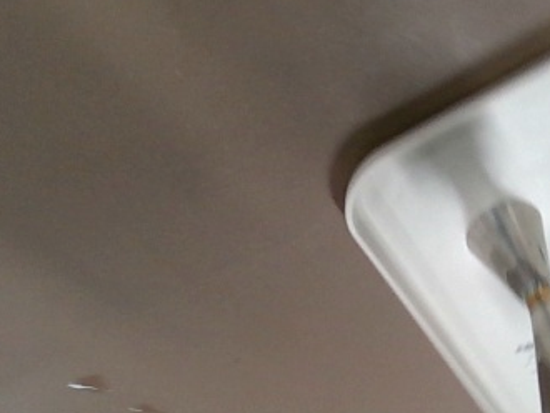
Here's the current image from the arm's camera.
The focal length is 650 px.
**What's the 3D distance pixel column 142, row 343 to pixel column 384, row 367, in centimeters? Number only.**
14.3

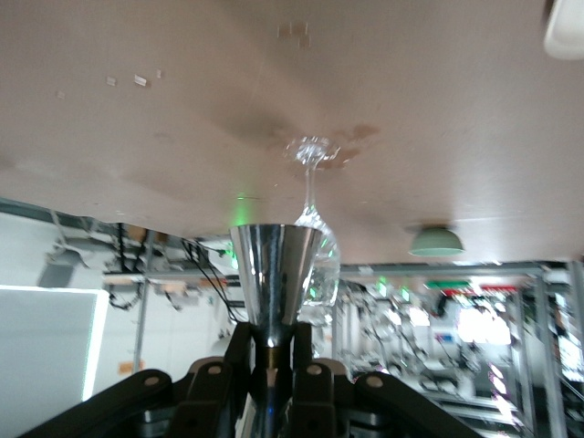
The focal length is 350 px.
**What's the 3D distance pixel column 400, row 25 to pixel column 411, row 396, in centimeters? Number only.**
24.5

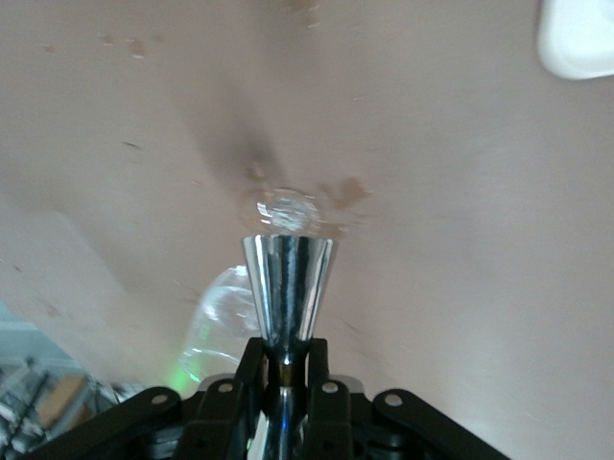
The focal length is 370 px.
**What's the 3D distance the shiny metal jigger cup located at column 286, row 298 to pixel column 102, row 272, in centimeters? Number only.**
52.1

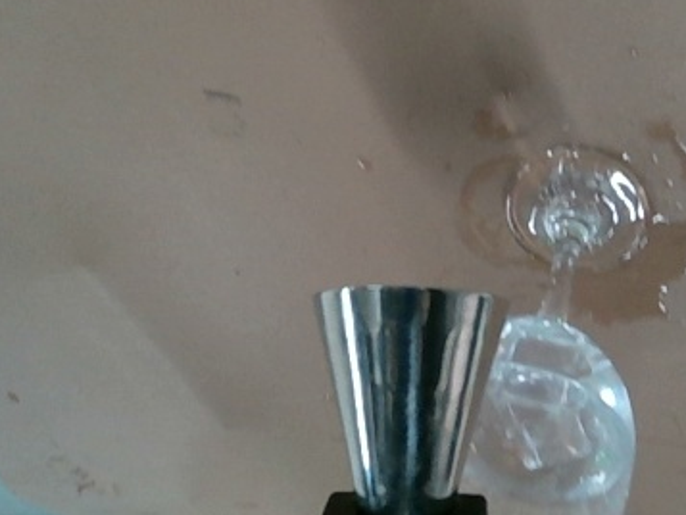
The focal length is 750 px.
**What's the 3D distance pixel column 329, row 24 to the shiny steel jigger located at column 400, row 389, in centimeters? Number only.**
22.6

